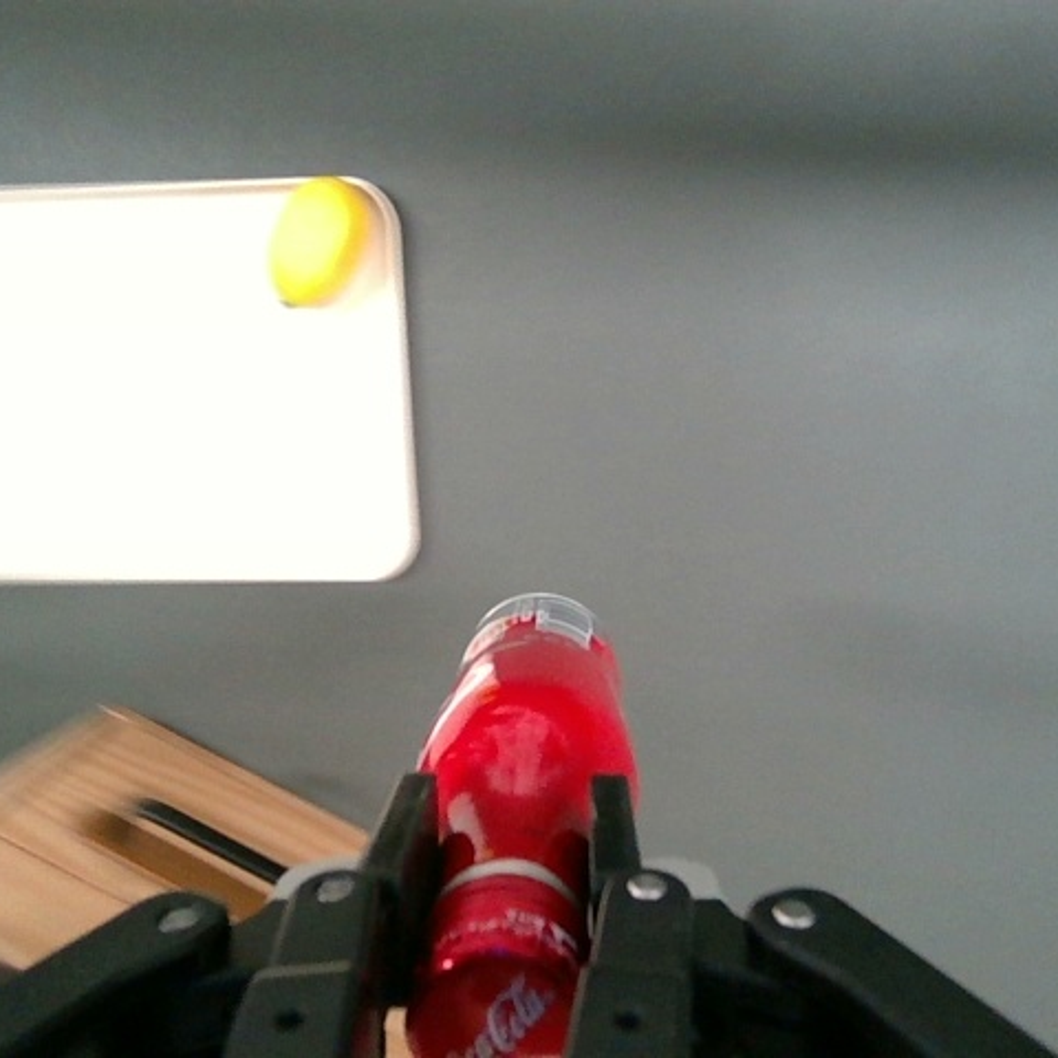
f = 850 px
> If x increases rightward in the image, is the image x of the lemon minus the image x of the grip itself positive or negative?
negative
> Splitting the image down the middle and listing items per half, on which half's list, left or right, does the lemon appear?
left
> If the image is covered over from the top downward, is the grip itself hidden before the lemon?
no
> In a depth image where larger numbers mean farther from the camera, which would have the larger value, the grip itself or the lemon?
the lemon
